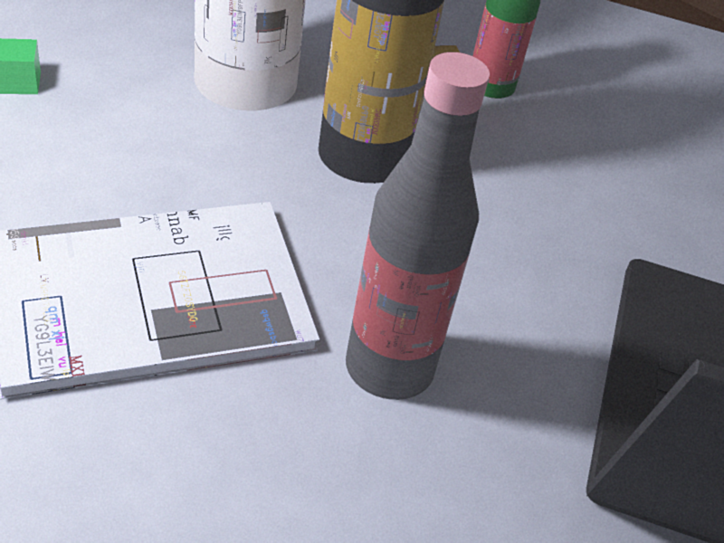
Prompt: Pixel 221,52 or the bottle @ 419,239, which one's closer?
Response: The bottle @ 419,239.

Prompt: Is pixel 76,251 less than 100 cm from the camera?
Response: Yep.

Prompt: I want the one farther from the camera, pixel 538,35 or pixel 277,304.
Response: Pixel 538,35.

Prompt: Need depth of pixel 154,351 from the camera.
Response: 62.9 cm.

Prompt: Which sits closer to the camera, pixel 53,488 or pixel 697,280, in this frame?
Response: Pixel 53,488.

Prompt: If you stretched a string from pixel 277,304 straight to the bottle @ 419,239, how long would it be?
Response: 15.9 cm.

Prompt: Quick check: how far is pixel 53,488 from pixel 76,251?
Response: 17.9 cm.

